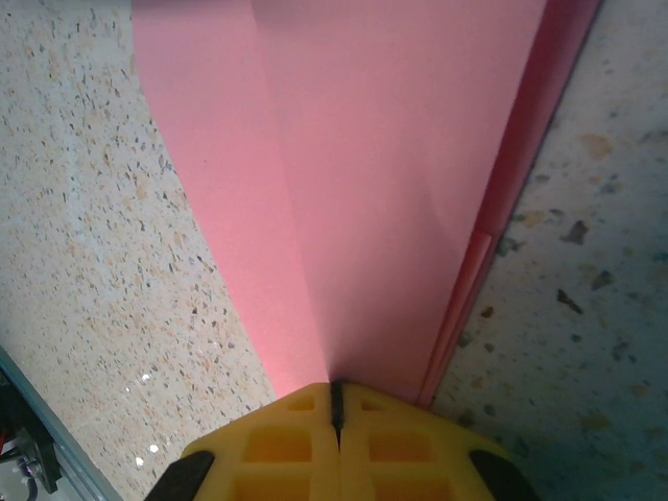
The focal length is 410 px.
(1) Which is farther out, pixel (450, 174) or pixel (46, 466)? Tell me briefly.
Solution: Probably pixel (46, 466).
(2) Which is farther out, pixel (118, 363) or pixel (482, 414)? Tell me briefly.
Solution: Probably pixel (118, 363).
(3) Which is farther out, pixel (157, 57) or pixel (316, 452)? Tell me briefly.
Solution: Probably pixel (157, 57).
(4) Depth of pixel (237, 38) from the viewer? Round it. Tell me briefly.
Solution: Roughly 8 centimetres.
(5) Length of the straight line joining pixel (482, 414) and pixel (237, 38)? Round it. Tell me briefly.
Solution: approx 9 centimetres
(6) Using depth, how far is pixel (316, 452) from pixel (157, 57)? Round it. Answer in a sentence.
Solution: They're about 10 centimetres apart.
